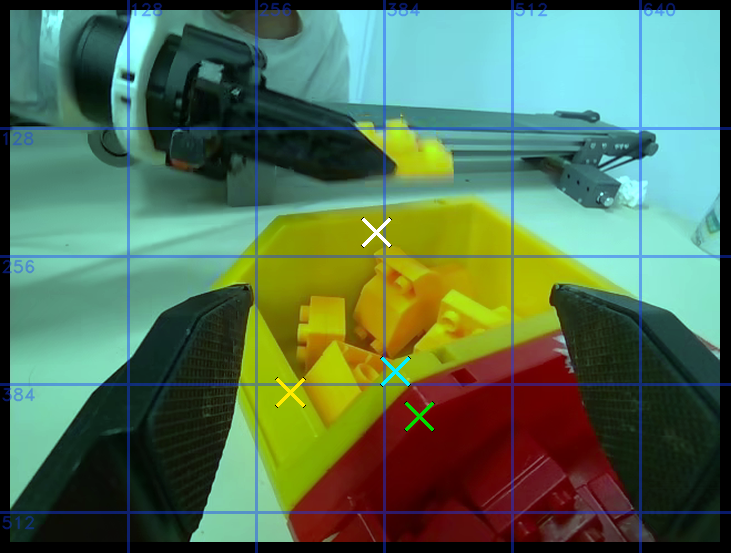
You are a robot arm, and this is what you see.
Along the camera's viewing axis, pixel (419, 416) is 13.0 cm out.
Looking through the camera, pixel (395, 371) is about 14.0 cm away.
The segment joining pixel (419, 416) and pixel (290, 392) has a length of 5.4 cm.
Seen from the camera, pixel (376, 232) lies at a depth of 24.5 cm.
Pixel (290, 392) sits 16.2 cm from the camera.
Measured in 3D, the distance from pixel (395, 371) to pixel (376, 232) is 11.9 cm.
